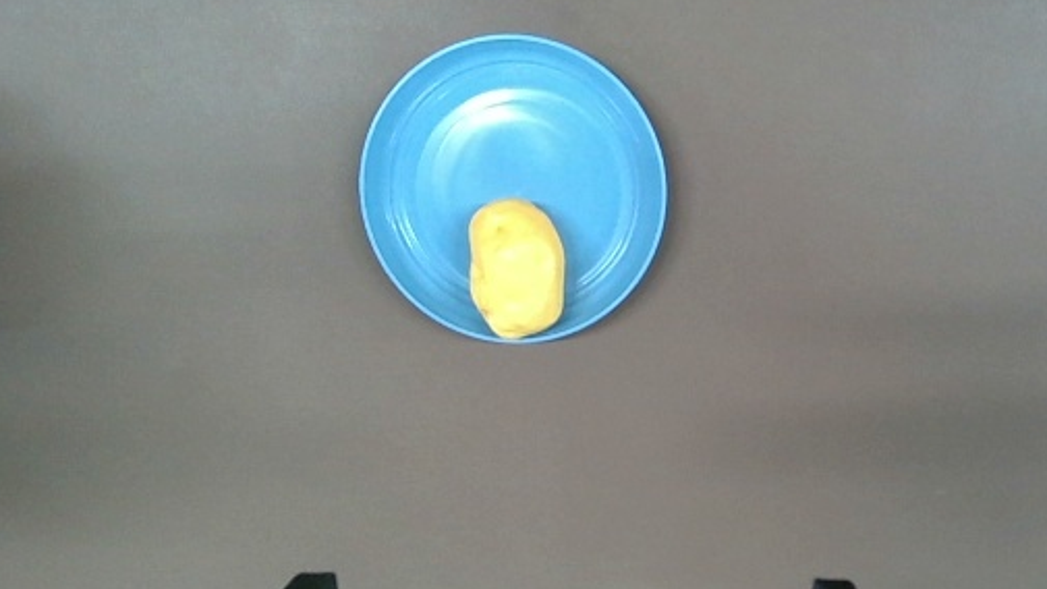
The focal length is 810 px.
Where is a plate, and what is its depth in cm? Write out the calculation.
Pixel: (502, 117)
Edge pixels: (361, 188), (666, 188)
Size in pixels = 666 − 361 = 305 px
Physical size ≈ 20.0 cm
Distance from the camera = focal length × physical size ÷ size in pixels = 810 × 20.0 ÷ 305 = 53.1 cm
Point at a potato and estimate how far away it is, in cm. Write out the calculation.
Pixel: (517, 256)
Edge pixels: (515, 199), (520, 336)
Size in pixels = √((520 − 515)² + (336 − 199)²) = 137 px
Physical size ≈ 8.7 cm
Distance from the camera = focal length × physical size ÷ size in pixels = 810 × 8.7 ÷ 137 = 51.4 cm
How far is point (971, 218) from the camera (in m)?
0.548
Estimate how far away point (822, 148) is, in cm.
54.0
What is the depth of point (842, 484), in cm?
58.6
